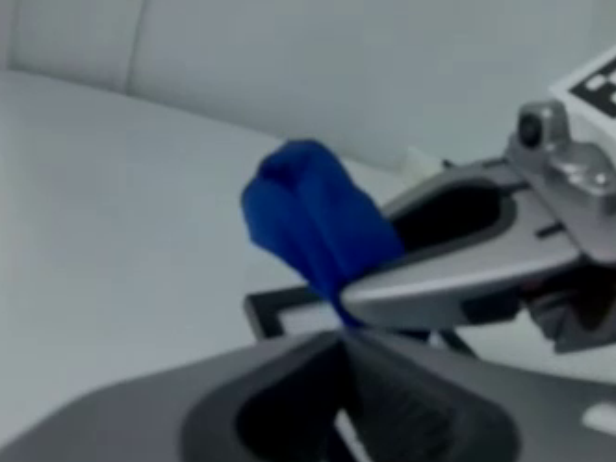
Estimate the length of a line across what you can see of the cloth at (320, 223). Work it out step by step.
Real size ≈ 6.9 cm
Opposite edges: (258, 167), (373, 270)
Size in pixels = sqrt((373 - 258)^2 + (270 - 167)^2) = 154 px
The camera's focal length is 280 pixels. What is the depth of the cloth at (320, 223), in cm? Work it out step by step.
Distance = focal length * real size / size in pixels = 280 * 6.9 / 154 = 12.5 cm
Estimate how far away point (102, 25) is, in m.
0.39
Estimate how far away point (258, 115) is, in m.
0.56
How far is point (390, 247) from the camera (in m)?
0.13
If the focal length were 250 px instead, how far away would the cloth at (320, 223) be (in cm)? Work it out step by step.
Distance = focal length * real size / size in pixels = 250 * 6.9 / 154 = 11.2 cm
